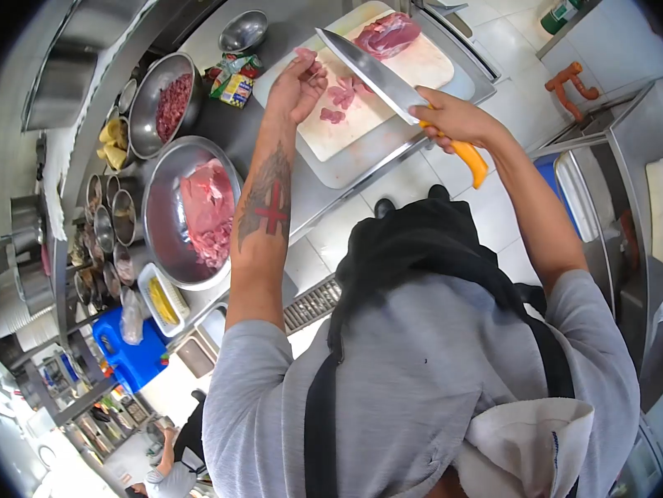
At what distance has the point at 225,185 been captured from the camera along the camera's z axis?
513mm

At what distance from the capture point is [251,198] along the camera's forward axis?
34.7 centimetres

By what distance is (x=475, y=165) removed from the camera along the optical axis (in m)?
0.32

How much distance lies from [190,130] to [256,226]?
471 mm

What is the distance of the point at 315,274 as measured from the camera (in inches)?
62.61

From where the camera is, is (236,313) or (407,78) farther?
(407,78)

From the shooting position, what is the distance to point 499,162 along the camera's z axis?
276mm

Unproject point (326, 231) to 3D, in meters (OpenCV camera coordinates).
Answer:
(-0.028, -0.102, 1.488)

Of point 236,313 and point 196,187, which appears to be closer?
point 236,313

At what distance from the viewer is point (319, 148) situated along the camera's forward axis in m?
0.49

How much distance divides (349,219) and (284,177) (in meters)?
1.09

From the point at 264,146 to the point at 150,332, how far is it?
33.53 inches

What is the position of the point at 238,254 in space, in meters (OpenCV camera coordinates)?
(-0.131, 0.007, 0.343)

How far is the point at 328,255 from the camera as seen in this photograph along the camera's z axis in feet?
5.07

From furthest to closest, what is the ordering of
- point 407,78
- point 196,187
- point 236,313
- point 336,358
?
point 196,187 → point 407,78 → point 236,313 → point 336,358

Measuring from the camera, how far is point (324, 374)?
201 millimetres

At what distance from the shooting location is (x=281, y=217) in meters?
0.37

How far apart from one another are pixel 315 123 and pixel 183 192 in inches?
13.62

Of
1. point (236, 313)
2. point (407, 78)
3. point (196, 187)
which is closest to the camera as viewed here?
point (236, 313)

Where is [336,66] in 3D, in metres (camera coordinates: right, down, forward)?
(0.006, -0.395, 0.445)

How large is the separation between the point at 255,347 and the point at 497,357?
0.23 m

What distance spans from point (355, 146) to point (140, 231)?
0.67 meters
